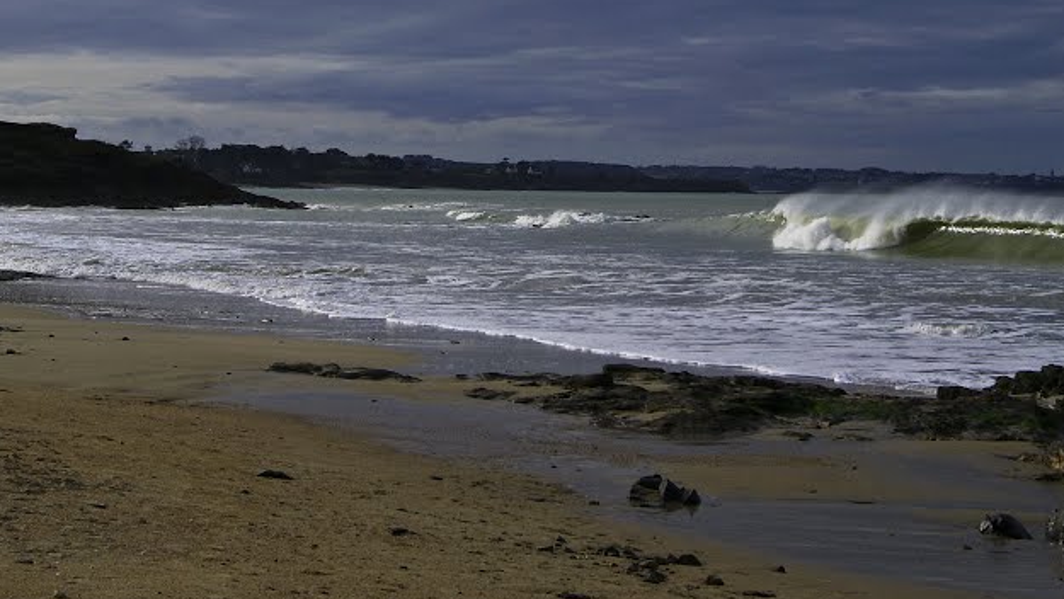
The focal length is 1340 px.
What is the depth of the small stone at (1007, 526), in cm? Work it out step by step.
Edges: (977, 528), (1031, 536)
Actual size: about 29.1 cm
Size in the image = sqrt((1031 - 977)^2 + (536 - 528)^2) = 55 px
Distance = focal length * actual size / size in the image = 1340 * 29.1 / 55 = 709.0 cm
